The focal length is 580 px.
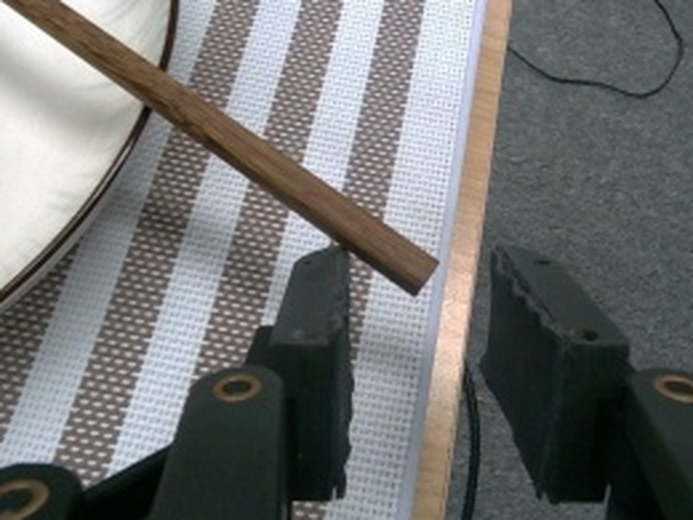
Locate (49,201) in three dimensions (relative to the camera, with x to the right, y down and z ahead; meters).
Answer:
(-0.064, -0.013, 0.127)

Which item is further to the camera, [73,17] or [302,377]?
[73,17]

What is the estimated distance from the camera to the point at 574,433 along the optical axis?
0.072 m

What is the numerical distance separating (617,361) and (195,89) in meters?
0.123

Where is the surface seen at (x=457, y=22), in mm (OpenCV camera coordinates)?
(31, -67, 162)

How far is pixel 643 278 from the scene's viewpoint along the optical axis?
82.3 centimetres

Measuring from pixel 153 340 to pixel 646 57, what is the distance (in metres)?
1.050

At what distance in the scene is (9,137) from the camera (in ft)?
0.442

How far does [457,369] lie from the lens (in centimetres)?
15.0

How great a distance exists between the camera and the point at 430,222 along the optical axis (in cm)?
14.1

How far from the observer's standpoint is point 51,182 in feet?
0.426

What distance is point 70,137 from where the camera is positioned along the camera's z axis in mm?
134

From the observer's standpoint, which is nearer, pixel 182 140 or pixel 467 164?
pixel 182 140

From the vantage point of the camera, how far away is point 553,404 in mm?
72

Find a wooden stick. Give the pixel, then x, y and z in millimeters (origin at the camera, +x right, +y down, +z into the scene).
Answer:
(177, 100), at (-27, -25, 93)

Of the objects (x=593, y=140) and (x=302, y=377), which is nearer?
(x=302, y=377)

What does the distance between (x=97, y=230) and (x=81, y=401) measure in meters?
0.039

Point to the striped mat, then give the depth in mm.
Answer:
[246, 209], 141 mm

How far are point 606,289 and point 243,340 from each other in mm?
793
